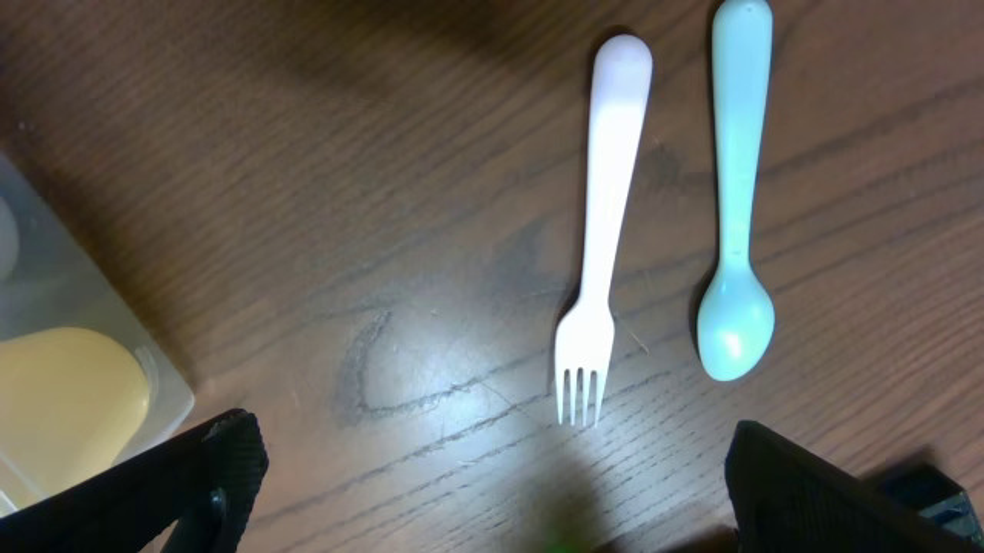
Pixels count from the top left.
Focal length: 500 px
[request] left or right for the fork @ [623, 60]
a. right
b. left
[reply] a. right
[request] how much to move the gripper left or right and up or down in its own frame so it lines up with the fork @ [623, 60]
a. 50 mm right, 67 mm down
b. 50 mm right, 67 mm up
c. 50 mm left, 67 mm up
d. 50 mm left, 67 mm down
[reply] b. 50 mm right, 67 mm up
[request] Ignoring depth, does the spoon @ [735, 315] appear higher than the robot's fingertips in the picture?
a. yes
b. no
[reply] a. yes
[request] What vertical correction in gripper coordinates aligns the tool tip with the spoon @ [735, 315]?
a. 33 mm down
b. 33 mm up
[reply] a. 33 mm down
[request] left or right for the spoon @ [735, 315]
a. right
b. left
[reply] a. right
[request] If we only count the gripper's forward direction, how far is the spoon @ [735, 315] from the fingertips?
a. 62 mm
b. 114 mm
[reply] b. 114 mm
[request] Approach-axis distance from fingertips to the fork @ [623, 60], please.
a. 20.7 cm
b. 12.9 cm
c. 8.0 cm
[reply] b. 12.9 cm
